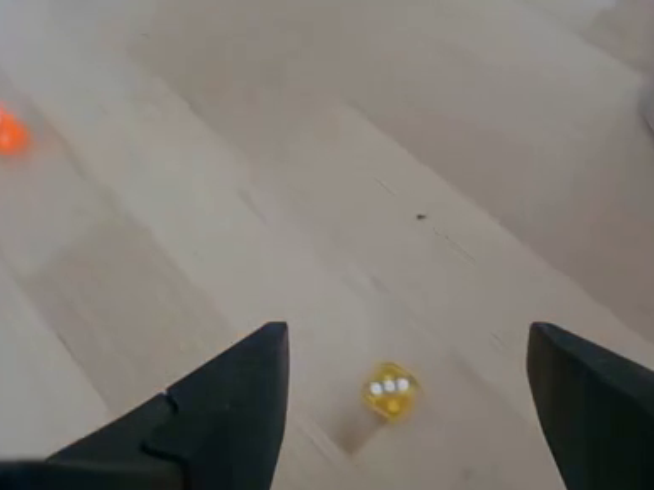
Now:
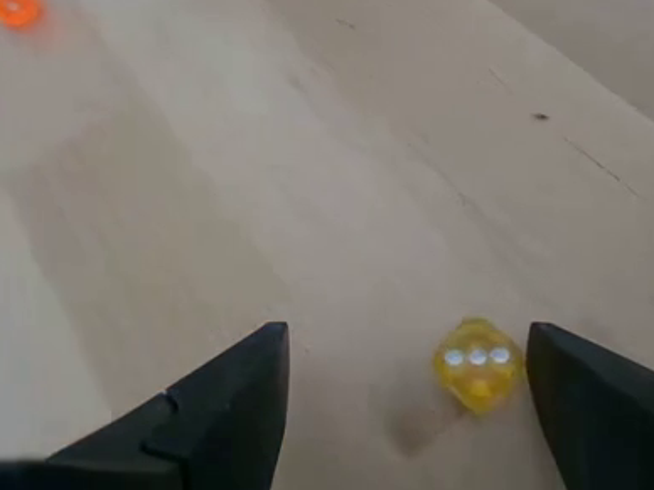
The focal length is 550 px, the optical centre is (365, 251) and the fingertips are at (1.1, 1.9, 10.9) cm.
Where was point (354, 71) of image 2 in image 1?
[285, 184]
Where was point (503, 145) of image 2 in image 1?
[395, 238]
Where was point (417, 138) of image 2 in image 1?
[335, 235]
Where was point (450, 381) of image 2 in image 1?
[374, 402]
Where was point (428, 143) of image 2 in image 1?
[344, 239]
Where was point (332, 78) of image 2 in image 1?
[270, 190]
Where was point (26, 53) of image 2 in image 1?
[18, 175]
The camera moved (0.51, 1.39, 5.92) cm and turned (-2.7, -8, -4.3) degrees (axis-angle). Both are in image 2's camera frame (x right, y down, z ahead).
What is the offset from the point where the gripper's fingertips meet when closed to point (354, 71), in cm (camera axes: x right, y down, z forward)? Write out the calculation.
Match in image 1: (285, 184)
Lens distortion: small
Corrected for the turn = (285, 184) rotated by (2.7, 8, 4.3) degrees = (368, 155)
Parallax in y = 155 - 71 = 84 px
Pixels from centre = 155 - 251 = -96 px
Depth = (focal length · move down - pixels from centre · move ahead) / parallax = (550 · 1.39 - (-96) · 5.92) / 84 = (764.5 - (-568.32)) / 84 = 1332.82 / 84 = 15.9 cm
Right of the camera = (x - centre x) · depth / focal length = (354 - 365) · 15.9 / 550 = -0.3 cm
Down from the camera = (y - centre y) · depth / focal length = (71 - 251) · 15.9 / 550 = -5.2 cm
Offset = (right, down, depth) - fingertips = (-0.3, -5.2, 15.9) - (1.1, 1.9, 10.9) = (-1.4, -7.1, 5.0) cm
Would closing now pinch that exact spot? no
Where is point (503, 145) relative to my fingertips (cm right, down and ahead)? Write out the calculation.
Match in image 1: (395, 238)
Lens distortion: small
Corrected for the turn = (395, 238) rotated by (2.7, 8, 4.3) degrees = (475, 217)
Parallax in y = 217 - 145 = 72 px
Pixels from centre = 217 - 251 = -34 px
Depth = (focal length · move down - pixels from centre · move ahead) / parallax = (550 · 1.39 - (-34) · 5.92) / 72 = (764.5 - (-201.28)) / 72 = 965.78 / 72 = 13.4 cm
Right of the camera = (x - centre x) · depth / focal length = (503 - 365) · 13.4 / 550 = 3.4 cm
Down from the camera = (y - centre y) · depth / focal length = (145 - 251) · 13.4 / 550 = -2.6 cm
Offset = (right, down, depth) - fingertips = (3.4, -2.6, 13.4) - (1.1, 1.9, 10.9) = (2.3, -4.5, 2.5) cm
Would closing now pinch that exact spot? no
